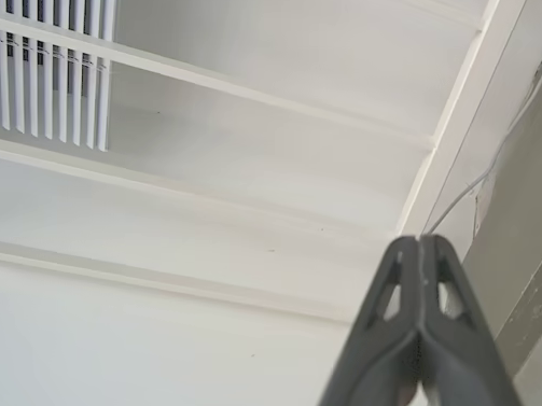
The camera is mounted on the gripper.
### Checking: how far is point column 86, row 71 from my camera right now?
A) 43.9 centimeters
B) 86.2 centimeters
B) 86.2 centimeters

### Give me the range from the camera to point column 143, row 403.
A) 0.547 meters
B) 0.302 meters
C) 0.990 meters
C) 0.990 meters

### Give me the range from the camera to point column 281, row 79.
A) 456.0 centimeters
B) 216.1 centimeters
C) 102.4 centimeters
C) 102.4 centimeters

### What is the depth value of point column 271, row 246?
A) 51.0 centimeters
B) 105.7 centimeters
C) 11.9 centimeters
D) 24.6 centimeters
B) 105.7 centimeters

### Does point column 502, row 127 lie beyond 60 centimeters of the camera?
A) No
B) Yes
B) Yes

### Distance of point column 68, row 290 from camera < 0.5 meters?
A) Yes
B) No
B) No

